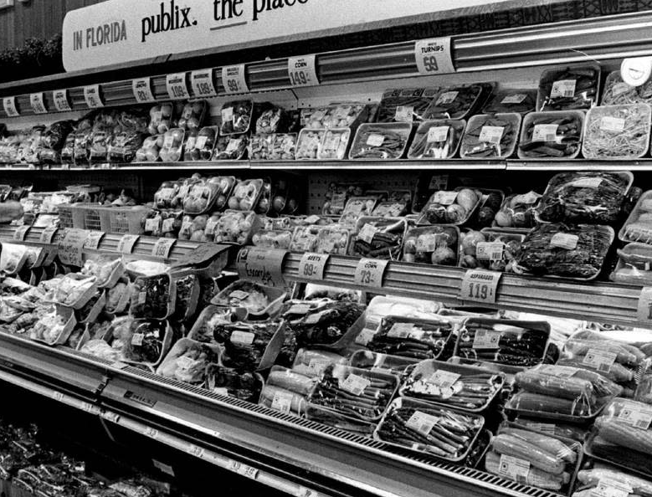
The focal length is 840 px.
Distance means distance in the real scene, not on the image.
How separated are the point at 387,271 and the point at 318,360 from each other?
0.42 meters

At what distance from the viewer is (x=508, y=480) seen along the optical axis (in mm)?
2168

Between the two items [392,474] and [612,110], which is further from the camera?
[612,110]

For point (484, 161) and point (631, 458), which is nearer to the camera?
point (631, 458)

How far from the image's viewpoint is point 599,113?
2730 mm

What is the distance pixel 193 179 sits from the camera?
421 centimetres

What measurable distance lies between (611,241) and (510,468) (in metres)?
0.77

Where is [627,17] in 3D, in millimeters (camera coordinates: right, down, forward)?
(936, -719, 2644)

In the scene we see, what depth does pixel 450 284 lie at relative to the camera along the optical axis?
2.70 metres

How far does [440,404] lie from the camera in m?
2.49

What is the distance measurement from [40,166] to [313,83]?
2.39m

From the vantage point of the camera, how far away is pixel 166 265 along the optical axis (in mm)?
4088

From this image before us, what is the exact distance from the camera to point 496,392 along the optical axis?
2.51m

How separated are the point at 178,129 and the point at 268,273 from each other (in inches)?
56.2

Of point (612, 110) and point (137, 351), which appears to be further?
point (137, 351)

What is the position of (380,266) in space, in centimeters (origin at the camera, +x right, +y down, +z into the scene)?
(19, 6, 288)

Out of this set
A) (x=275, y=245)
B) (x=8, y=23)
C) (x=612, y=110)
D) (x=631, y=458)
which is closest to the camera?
(x=631, y=458)

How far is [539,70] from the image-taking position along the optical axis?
10.5 feet

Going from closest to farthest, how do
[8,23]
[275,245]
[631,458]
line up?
[631,458] < [275,245] < [8,23]

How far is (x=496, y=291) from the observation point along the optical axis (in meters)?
2.57

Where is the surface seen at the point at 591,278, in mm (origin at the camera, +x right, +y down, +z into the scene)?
(762, 85, 2465)

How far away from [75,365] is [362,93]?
173 centimetres

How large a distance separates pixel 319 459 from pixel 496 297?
72cm
